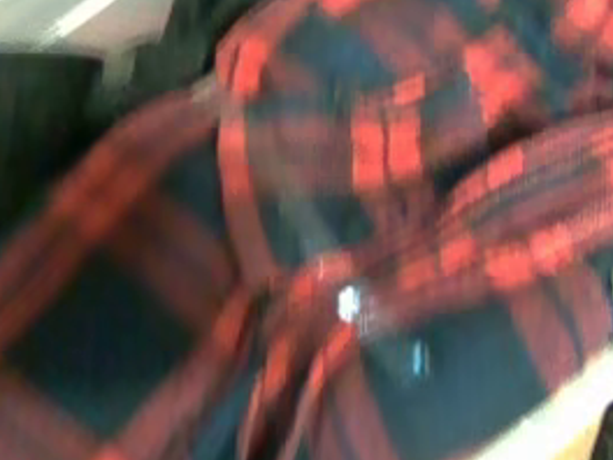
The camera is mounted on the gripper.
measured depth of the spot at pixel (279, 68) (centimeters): 28.2
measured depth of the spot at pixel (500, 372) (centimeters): 24.8
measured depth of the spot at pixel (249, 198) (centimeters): 26.7
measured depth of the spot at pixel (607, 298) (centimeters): 24.6
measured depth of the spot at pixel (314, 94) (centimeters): 28.3
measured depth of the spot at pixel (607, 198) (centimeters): 25.4
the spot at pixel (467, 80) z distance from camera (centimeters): 29.0
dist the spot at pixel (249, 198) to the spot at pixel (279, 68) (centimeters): 5.3
